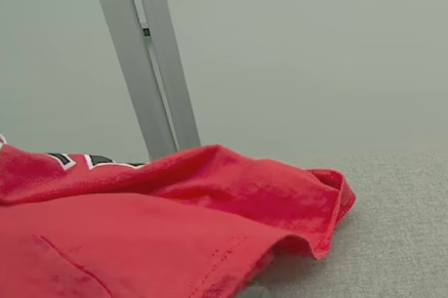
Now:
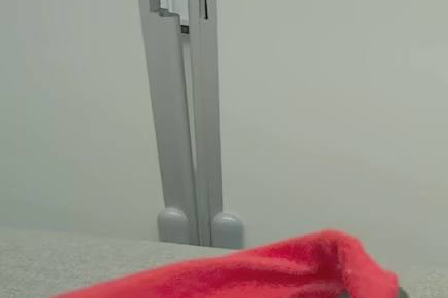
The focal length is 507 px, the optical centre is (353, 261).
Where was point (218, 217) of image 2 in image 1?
hidden
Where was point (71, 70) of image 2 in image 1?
[48, 56]
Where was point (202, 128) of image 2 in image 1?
[171, 85]
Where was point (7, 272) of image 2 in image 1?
hidden
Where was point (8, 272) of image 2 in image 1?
hidden
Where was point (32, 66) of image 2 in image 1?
[14, 59]
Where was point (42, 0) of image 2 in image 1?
out of view
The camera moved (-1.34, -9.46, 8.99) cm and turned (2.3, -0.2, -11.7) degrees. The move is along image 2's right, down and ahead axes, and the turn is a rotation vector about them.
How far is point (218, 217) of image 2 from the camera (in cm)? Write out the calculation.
In image 1: hidden, so can't triangulate
Estimated depth ~ 64.9 cm
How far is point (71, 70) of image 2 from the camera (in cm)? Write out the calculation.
In image 1: (48, 56)
Lens distortion: too large to triangulate
Estimated depth ~ 55.1 cm
